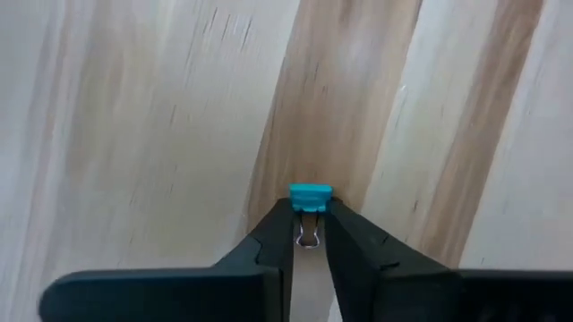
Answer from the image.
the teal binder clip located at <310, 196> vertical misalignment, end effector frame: up 0.9 centimetres
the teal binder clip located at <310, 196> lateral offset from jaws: left 0.2 centimetres
